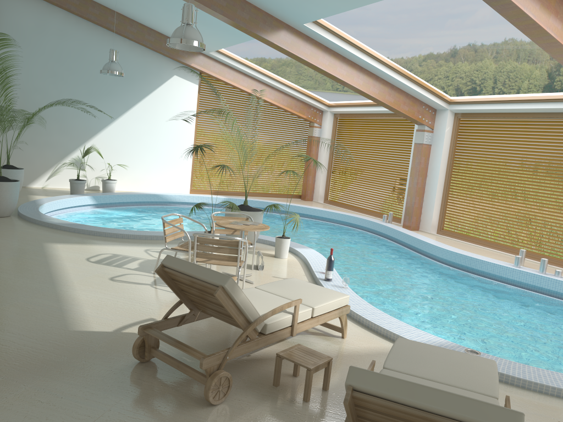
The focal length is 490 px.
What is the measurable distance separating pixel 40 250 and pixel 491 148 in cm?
953

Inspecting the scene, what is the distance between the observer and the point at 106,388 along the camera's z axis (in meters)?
3.35

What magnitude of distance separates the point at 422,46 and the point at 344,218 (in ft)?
32.5

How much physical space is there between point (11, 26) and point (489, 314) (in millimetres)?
12308

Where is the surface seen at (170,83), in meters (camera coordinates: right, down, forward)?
(-3.20, -3.67, 14.01)

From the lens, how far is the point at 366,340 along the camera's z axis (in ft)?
15.5

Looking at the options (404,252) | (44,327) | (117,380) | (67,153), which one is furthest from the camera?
(67,153)

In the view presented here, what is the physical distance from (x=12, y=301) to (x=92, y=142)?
366 inches

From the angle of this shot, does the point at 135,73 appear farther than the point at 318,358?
Yes

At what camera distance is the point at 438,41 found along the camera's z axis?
757 inches

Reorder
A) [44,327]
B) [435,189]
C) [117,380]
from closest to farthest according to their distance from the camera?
[117,380], [44,327], [435,189]

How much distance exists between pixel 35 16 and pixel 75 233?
7.17 metres

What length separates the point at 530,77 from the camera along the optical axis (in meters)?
17.3

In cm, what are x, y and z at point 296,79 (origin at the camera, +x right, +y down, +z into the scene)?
(66, -575, 2137)

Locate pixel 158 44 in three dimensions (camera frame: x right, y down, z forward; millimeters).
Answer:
(-3367, -4572, 13359)

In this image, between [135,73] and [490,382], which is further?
[135,73]

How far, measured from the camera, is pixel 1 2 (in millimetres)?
11722

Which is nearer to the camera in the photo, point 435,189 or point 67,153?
point 435,189

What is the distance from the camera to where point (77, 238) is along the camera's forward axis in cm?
766

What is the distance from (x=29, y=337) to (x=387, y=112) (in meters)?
11.8

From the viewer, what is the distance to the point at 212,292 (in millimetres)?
3436

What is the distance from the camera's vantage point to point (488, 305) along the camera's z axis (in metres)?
7.32

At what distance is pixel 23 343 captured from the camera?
3.90 m
